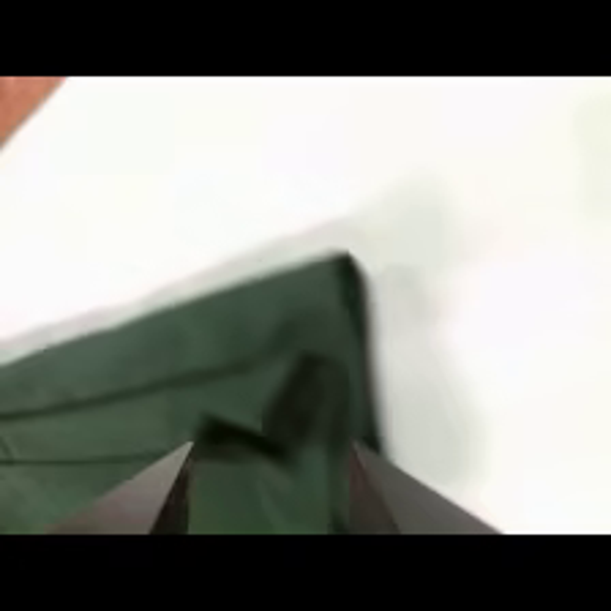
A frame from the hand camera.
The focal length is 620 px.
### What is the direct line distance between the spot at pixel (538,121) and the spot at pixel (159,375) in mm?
Roughly 228mm.

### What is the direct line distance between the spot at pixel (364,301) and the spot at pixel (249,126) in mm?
Roughly 95mm.

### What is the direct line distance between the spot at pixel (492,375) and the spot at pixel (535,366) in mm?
Roughly 16mm.

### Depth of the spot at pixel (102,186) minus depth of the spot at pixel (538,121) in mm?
175mm.

